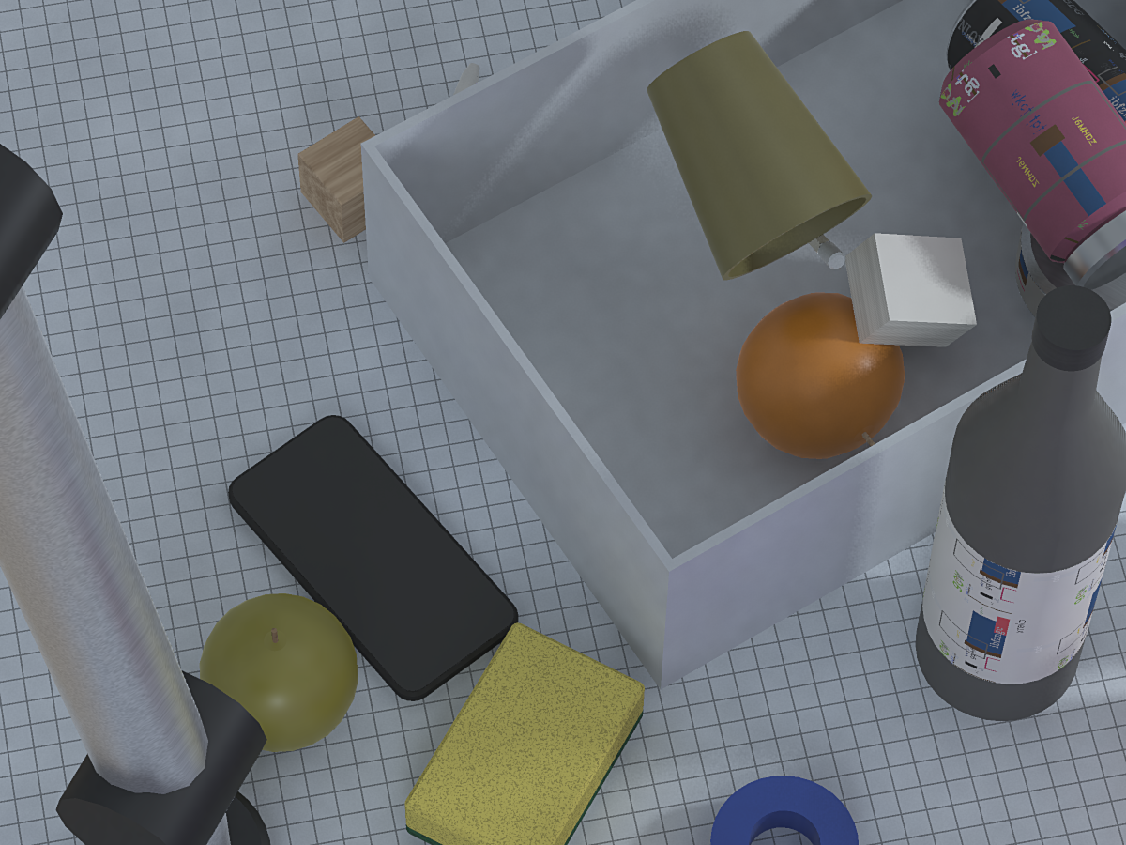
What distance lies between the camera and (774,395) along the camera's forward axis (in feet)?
6.30

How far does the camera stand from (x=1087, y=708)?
6.284 ft

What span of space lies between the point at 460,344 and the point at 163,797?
30.6 cm

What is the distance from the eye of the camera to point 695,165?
1889 millimetres

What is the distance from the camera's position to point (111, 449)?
1975 millimetres

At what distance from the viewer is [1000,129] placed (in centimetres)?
189.9

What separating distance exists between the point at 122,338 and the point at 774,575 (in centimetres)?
34.7

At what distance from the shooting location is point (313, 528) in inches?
76.65

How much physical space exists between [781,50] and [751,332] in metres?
0.19

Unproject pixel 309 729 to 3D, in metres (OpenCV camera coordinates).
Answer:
(-0.113, 0.137, 1.862)

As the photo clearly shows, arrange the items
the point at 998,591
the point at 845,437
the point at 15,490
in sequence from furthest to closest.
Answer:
the point at 845,437 → the point at 998,591 → the point at 15,490

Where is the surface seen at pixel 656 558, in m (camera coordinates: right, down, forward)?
(0.041, 0.059, 1.820)

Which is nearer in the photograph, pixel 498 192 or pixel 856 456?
pixel 856 456

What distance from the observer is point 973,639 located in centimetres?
185.0

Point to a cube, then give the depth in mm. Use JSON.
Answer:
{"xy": [337, 177], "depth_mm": 2007}

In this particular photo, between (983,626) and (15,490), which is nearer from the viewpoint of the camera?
(15,490)

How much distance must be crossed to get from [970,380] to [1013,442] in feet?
0.88

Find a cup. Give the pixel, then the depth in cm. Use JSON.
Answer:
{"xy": [751, 155], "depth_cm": 187.4}

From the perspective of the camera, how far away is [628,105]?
6.642ft
